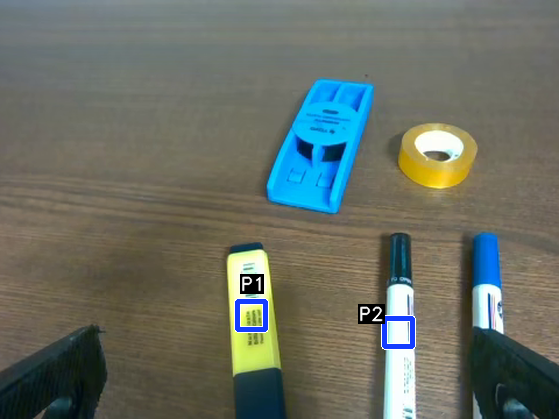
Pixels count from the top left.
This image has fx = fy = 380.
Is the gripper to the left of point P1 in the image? no
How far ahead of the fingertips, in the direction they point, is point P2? Around 8.5cm forward.
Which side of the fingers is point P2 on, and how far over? Estimate: 5.8cm to the right.
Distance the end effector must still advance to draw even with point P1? 9.5cm from the fingertips.
